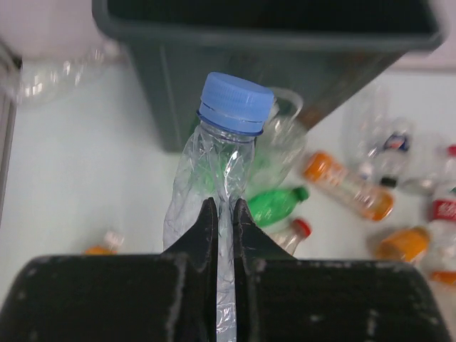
> If you cut the photo vertically between the orange bottle at (369, 199) and the blue cap at (236, 105), would the blue cap at (236, 105) be on the left-hand piece?
yes
> If this image were mirrored left-to-right, would the blue cap at (236, 105) then be to the right or left of the orange bottle at (369, 199)?
right
> In a depth image where larger numbers mean farther from the camera, which would have the smaller value, the blue cap at (236, 105) or the green bottle at (269, 206)?
the blue cap
> Is the sign of range_to(the orange bottle at (369, 199)) minus range_to(the blue cap at (236, 105)) positive or negative?
positive
> Scanning this photo from bottom to top, which of the orange bottle at (369, 199) or the blue cap at (236, 105) do you reach last?
the blue cap
